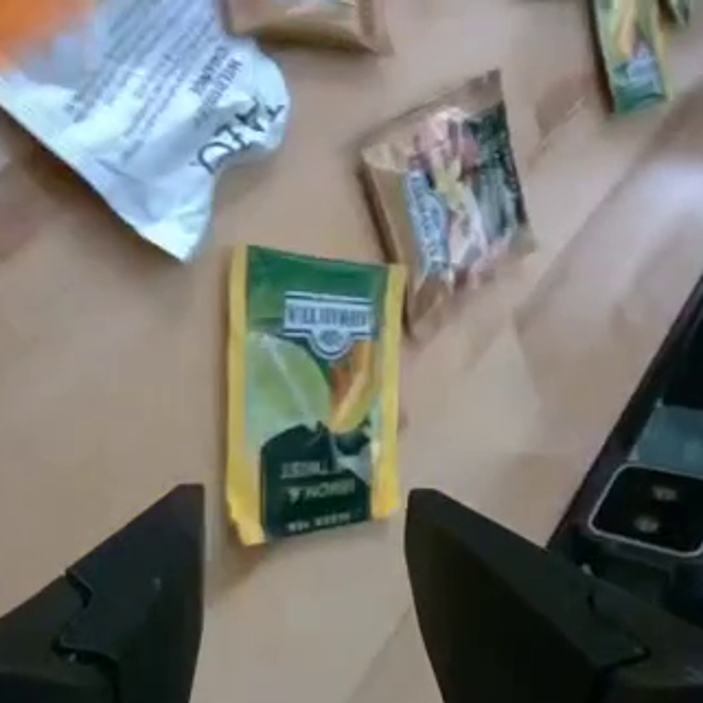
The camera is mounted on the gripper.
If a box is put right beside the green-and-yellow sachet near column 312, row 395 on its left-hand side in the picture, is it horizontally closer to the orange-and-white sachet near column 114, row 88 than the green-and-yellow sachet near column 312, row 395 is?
Yes.
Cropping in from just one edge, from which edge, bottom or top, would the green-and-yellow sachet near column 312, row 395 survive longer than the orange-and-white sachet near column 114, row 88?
Top.
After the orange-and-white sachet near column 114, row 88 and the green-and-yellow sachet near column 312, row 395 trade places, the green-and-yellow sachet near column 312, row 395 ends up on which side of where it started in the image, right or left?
Left.
